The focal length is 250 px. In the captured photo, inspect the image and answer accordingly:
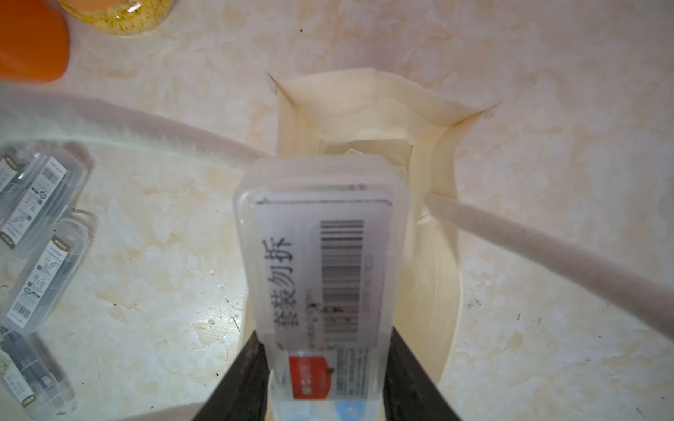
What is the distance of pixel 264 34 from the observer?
0.919 ft

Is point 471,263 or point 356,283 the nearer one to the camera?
point 356,283

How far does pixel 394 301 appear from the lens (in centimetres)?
7.6

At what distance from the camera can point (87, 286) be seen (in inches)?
11.56

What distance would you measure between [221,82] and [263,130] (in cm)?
7.2

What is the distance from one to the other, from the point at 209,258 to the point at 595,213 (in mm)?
440

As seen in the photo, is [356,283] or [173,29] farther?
[173,29]

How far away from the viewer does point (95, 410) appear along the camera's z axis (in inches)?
11.86

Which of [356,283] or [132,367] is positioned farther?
[132,367]

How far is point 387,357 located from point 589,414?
38.0cm

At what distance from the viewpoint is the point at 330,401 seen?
9.1 centimetres

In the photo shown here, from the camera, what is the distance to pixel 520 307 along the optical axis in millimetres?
295

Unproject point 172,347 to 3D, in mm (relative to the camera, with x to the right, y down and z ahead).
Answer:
(-197, 153, 298)

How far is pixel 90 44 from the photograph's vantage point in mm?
279

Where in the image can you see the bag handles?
(557,256)

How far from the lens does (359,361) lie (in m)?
0.09

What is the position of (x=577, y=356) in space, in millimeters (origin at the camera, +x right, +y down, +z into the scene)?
(267, 151, 298)

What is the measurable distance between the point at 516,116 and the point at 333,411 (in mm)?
323
